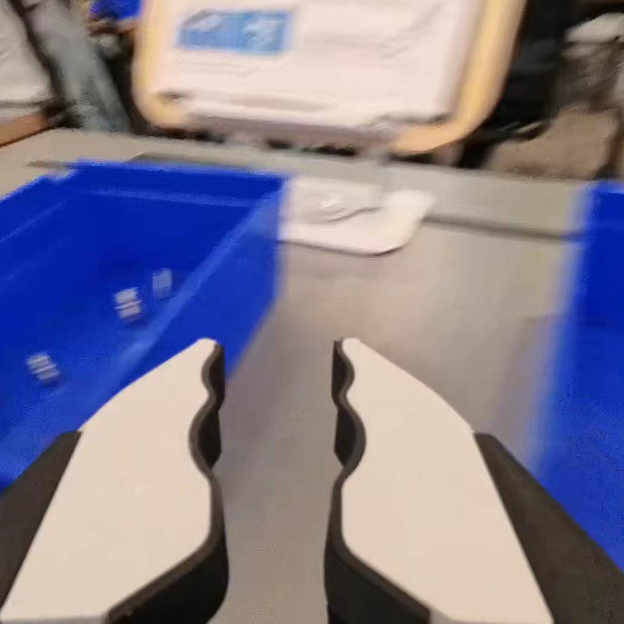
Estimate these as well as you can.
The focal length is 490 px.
Tell me how far it is between the grey table @ (411, 335) and the spot at pixel (527, 136).
1) 1.702 m 2) 0.924 m
Answer: 1
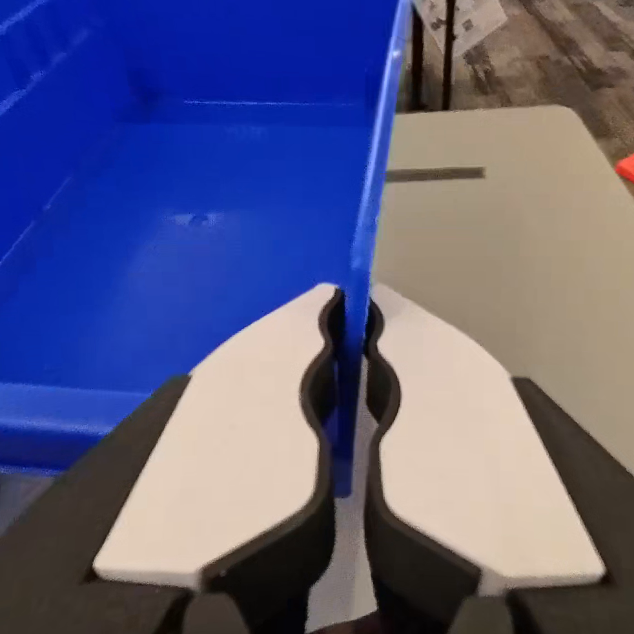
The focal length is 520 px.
Tell me how far it is between the spot at pixel (567, 88) and the spot at pixel (18, 275).
1) 2.755 m 2) 5.083 m
Answer: 1
